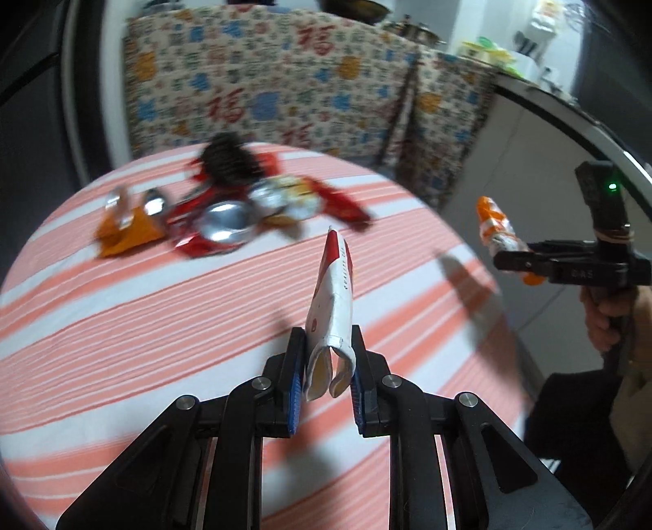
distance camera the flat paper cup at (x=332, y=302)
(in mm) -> ~102mm
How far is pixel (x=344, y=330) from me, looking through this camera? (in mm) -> ~91mm
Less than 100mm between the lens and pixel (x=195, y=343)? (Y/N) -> N
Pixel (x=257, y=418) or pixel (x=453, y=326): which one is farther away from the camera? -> pixel (x=453, y=326)
